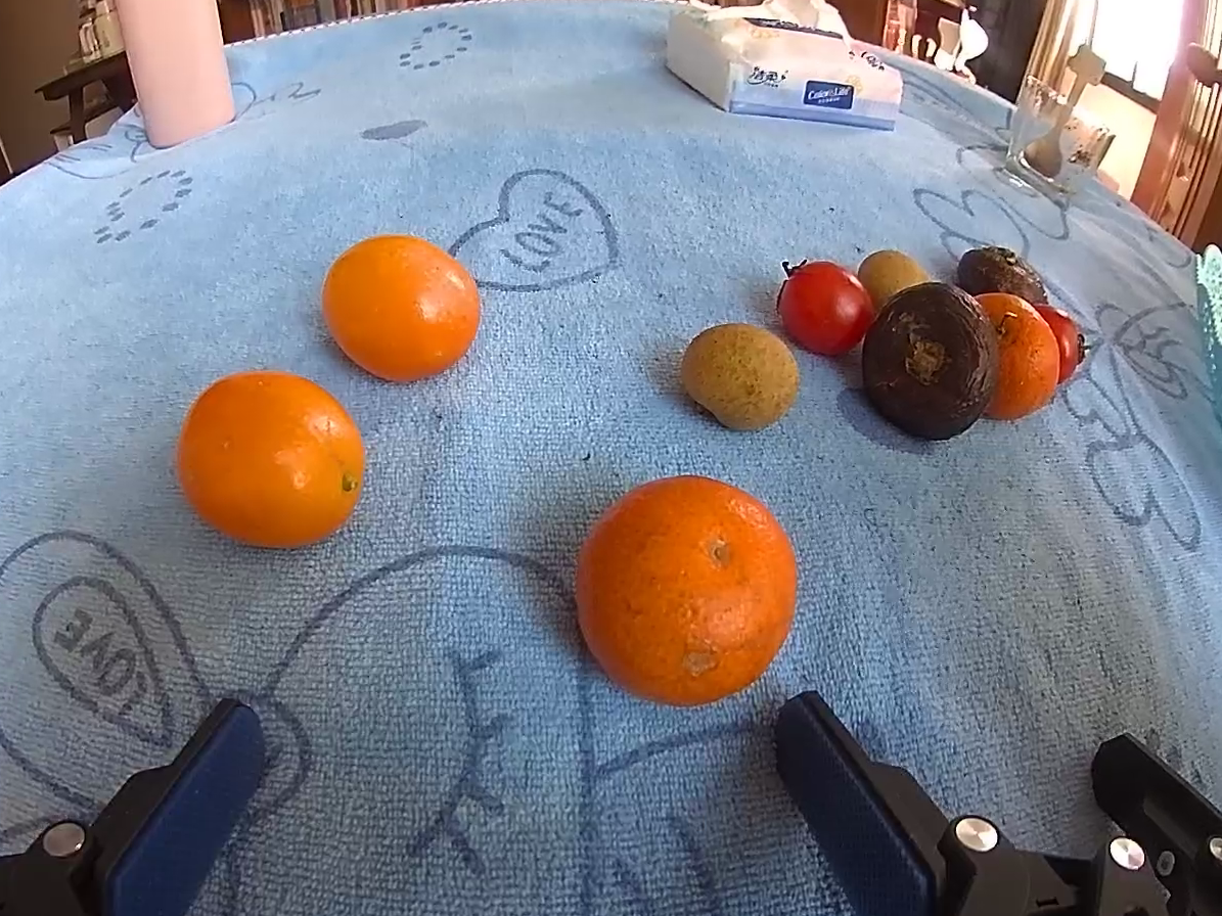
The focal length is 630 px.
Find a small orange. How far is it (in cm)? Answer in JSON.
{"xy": [686, 571], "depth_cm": 9.3}
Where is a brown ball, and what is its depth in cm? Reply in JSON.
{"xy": [737, 373], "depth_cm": 13.3}
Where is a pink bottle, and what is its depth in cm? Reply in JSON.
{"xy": [197, 78], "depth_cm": 28.4}
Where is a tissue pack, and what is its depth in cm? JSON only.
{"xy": [777, 59], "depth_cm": 24.8}
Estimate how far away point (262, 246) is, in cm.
20.2
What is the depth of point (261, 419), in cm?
11.3
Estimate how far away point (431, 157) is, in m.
0.234
